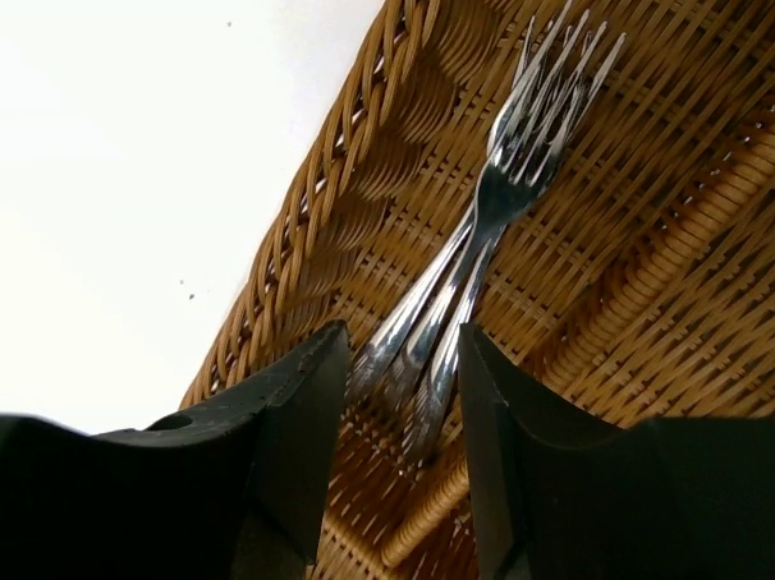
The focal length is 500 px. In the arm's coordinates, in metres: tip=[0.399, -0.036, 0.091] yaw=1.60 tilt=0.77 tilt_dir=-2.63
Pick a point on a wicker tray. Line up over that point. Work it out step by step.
Wicker tray: pixel (655, 291)
Spot straight below the gripper: (467, 289)
Gap right in the image ≈ 0.067 m
Gap up in the image ≈ 0.016 m
Image right, in the arm's axes = (cos(yaw), sin(yaw)) = (cos(1.60), sin(1.60)) = (-0.029, 1.000)
Image up, in the arm's axes = (-sin(yaw), cos(yaw)) = (-1.000, -0.029)
Move = gap right × image right + gap up × image up = 0.067 × (-0.029, 1.000) + 0.016 × (-1.000, -0.029) = (-0.018, 0.067) m
New position = tip + move = (0.399, -0.036) + (-0.018, 0.067) = (0.381, 0.031) m
Distance to move = √((-0.018)² + 0.067²) = 0.069 m
Lined up to begin with (within 0.02 m)? 0.069 ≥ 0.02, so no
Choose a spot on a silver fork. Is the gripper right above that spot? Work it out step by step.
Silver fork: pixel (521, 167)
Spot straight below the gripper: (467, 289)
Gap right in the image ≈ 0.020 m
Gap up in the image ≈ 0.047 m
Image right, in the arm's axes = (cos(yaw), sin(yaw)) = (cos(1.60), sin(1.60)) = (-0.029, 1.000)
Image up, in the arm's axes = (-sin(yaw), cos(yaw)) = (-1.000, -0.029)
Move = gap right × image right + gap up × image up = 0.020 × (-0.029, 1.000) + 0.047 × (-1.000, -0.029) = (-0.048, 0.019) m
New position = tip + move = (0.399, -0.036) + (-0.048, 0.019) = (0.351, -0.017) m
Distance to move = √((-0.048)² + 0.019²) = 0.052 m
Lined up (within 0.02 m)? 0.052 ≥ 0.02, so no
